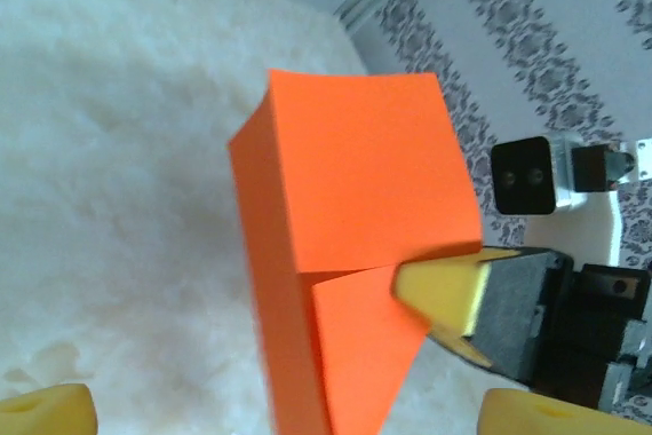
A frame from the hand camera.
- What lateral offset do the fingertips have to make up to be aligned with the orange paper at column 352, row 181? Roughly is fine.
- 0.03 m right
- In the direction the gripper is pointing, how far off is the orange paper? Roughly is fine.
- 0.13 m
